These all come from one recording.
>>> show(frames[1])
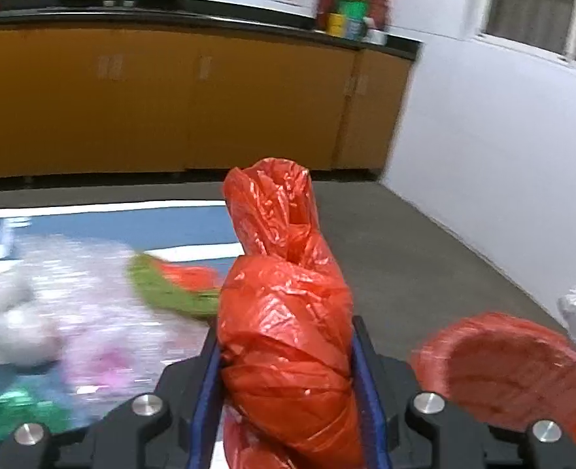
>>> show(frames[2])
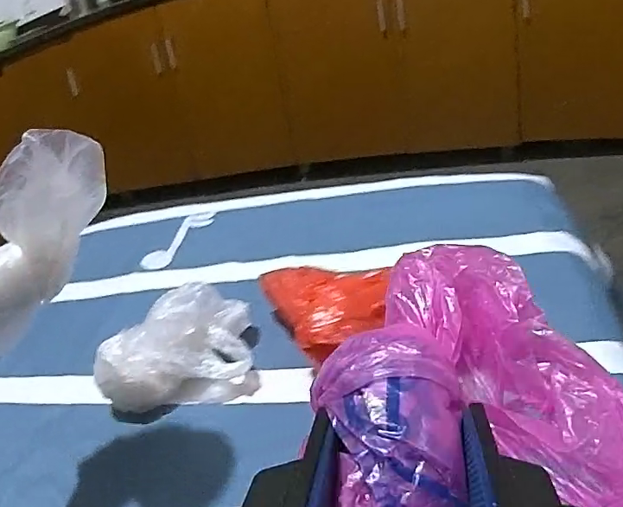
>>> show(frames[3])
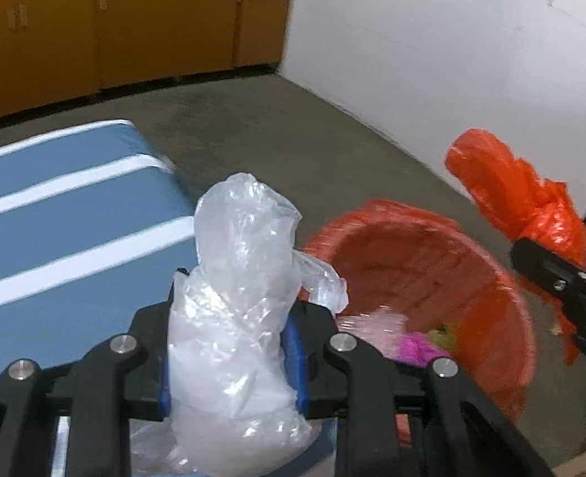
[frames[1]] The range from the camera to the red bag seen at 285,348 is 0.10 m.
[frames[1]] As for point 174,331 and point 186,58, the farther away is point 186,58.
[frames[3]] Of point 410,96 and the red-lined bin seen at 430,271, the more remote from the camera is point 410,96.
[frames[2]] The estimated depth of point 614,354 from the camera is 0.27 m.
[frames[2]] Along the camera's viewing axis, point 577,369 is 0.11 m out.
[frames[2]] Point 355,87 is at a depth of 1.65 m.
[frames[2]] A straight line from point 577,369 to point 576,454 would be 0.02 m long.
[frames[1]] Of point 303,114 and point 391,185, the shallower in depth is point 303,114.
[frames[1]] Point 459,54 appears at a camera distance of 1.74 m.
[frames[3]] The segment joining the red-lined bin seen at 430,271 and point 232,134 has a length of 1.21 m.
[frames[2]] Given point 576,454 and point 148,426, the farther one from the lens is point 148,426.
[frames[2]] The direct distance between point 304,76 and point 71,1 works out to 1.20 m.
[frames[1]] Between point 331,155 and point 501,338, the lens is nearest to point 501,338.
